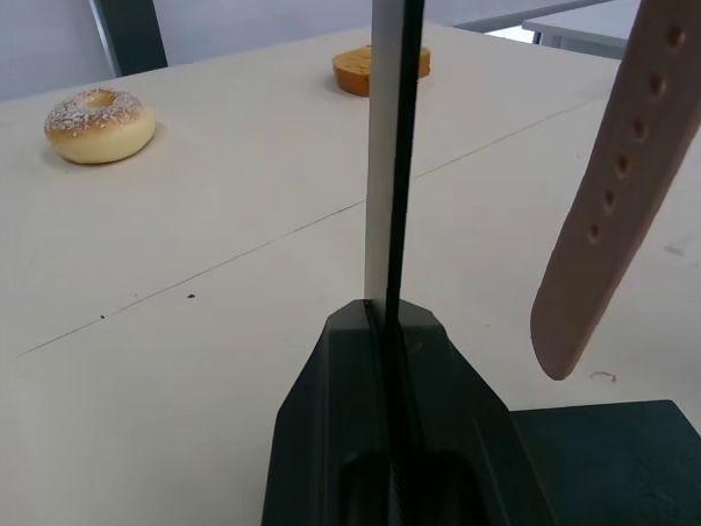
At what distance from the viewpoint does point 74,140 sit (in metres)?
0.36

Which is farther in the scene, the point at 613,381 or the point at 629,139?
the point at 613,381

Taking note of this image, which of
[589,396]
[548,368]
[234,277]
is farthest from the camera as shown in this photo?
[234,277]

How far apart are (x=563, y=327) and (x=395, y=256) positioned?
0.05 metres

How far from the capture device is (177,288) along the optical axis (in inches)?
9.94

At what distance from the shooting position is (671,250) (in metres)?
0.27

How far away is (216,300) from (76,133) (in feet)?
0.73

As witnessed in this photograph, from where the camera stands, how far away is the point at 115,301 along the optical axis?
0.24m

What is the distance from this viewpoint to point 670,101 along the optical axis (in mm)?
73

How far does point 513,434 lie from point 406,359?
0.02 m

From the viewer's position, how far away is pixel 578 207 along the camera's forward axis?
94 mm

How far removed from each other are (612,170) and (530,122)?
0.38 m

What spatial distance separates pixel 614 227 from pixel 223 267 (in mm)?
217

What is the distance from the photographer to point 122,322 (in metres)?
0.23

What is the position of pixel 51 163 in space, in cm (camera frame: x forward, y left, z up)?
(38.8, 25.8, 8.6)

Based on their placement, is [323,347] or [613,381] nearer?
[323,347]

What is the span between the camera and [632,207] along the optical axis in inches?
3.26

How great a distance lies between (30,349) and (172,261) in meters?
0.09

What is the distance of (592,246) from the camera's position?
8.7 centimetres

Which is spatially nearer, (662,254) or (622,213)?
(622,213)

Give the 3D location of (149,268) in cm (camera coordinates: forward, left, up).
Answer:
(26.6, 11.8, -0.3)

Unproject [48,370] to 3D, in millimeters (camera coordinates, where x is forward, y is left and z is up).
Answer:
(208, 141, -50)

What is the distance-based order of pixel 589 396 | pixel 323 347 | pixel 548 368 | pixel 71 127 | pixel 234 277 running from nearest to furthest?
pixel 323 347 < pixel 548 368 < pixel 589 396 < pixel 234 277 < pixel 71 127
